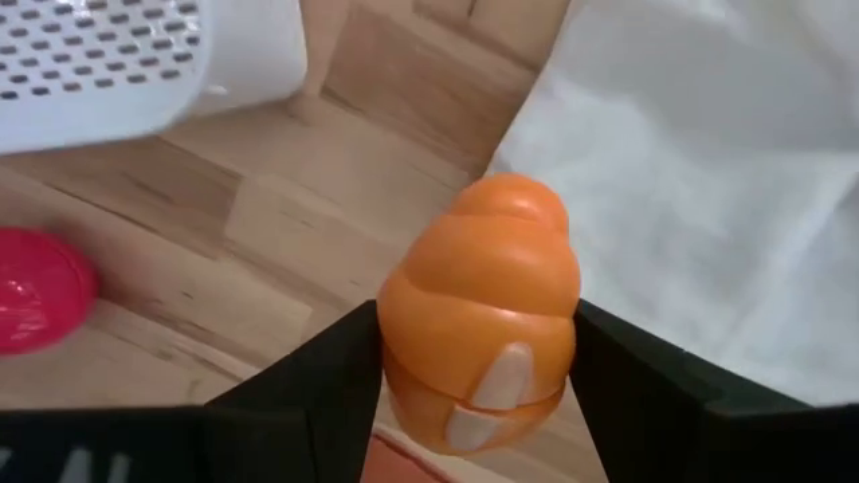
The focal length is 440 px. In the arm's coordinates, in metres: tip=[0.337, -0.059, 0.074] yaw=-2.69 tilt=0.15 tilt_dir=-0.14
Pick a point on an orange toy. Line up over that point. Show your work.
Orange toy: at (478, 295)
Going straight down, the gripper lands at: (480, 315)
Gap right in the picture ≈ 0.001 m
Gap up in the picture ≈ 0.015 m
Picture right, in the arm's axes = (cos(yaw), sin(yaw)) = (cos(-2.69), sin(-2.69)) = (-0.900, -0.436)
Picture up, in the arm's axes = (-sin(yaw), cos(yaw)) = (0.436, -0.900)
Move = gap right × picture right + gap up × picture up = 0.001 × (-0.900, -0.436) + 0.015 × (0.436, -0.900) = (0.006, -0.014) m
Target = tip + move = (0.337, -0.059) + (0.006, -0.014) = (0.343, -0.073) m
Length of the move = √(0.006² + (-0.014)²) = 0.015 m
Lined up before the move (within 0.02 m)? 0.015 < 0.02, so yes
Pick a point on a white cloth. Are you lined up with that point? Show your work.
White cloth: at (685, 129)
Going straight down, the gripper lands at: (480, 315)
Gap right in the picture ≈ 0.072 m
Gap up in the picture ≈ 0.045 m
Picture right, in the arm's axes = (cos(yaw), sin(yaw)) = (cos(-2.69), sin(-2.69)) = (-0.900, -0.436)
Picture up, in the arm's axes = (-sin(yaw), cos(yaw)) = (0.436, -0.900)
Move = gap right × picture right + gap up × picture up = 0.072 × (-0.900, -0.436) + 0.045 × (0.436, -0.900) = (-0.045, -0.072) m
Target = tip + move = (0.337, -0.059) + (-0.045, -0.072) = (0.292, -0.131) m
Length of the move = √((-0.045)² + (-0.072)²) = 0.085 m
Lined up (within 0.02 m)? 0.085 ≥ 0.02, so no
